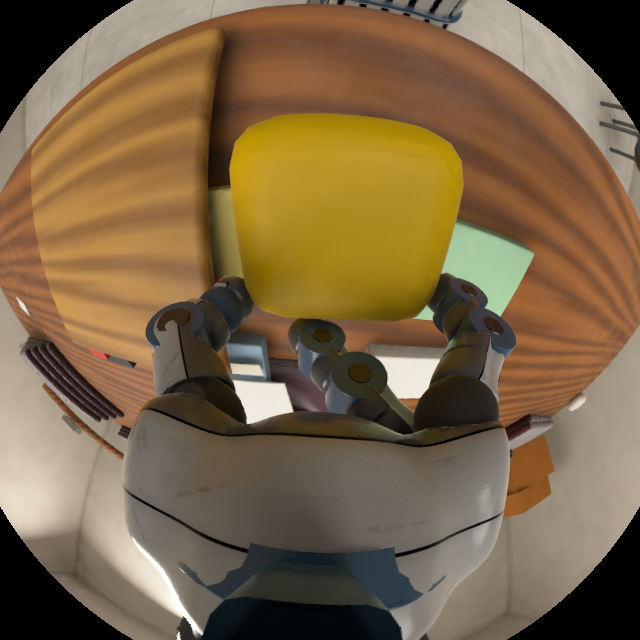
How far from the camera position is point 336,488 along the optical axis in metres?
0.03

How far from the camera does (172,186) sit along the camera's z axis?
0.351ft

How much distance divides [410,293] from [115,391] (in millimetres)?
880

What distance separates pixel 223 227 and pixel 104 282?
144 millimetres

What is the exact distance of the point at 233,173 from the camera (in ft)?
0.20

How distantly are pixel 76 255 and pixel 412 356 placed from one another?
40.2 cm

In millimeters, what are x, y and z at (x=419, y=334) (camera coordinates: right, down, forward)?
(118, 17, 246)

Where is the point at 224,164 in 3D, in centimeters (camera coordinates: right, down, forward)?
(-7.4, -12.0, 13.2)

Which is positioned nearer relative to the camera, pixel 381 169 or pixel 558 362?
pixel 381 169

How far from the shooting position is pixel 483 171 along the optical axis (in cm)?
11.8

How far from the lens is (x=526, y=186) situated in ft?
0.37

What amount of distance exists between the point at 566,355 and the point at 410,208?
0.58m

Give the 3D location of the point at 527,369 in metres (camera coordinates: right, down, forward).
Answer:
(0.417, 0.099, 0.303)

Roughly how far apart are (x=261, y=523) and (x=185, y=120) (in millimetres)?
183

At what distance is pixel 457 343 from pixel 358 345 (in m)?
0.20

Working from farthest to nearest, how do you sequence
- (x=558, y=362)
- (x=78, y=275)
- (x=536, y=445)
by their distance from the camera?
(x=536, y=445), (x=558, y=362), (x=78, y=275)

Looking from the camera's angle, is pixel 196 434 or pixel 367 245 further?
pixel 367 245

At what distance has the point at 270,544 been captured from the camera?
1.8cm

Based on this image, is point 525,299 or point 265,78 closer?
point 265,78

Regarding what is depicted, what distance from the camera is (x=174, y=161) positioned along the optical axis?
0.320 ft

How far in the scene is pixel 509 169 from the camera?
0.11 meters

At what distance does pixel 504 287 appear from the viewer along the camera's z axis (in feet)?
0.55

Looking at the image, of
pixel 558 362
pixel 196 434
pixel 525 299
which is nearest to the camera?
pixel 196 434
